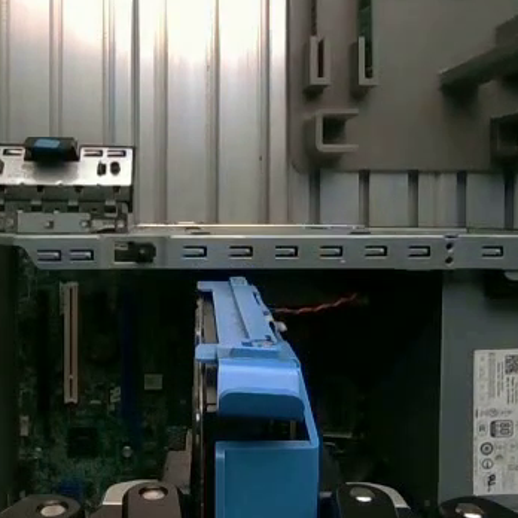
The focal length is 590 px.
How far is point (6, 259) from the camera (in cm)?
36.7
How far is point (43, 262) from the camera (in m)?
0.276
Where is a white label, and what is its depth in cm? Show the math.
Position in the image: (512, 377)
Edge pixels: (511, 350), (511, 493)
Size in the image = 493 − 350 = 143 px
True size ≈ 7.6 cm
Depth = focal length × true size ÷ size in the image = 590 × 7.6 ÷ 143 = 31.4 cm
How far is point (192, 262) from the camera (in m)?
0.281
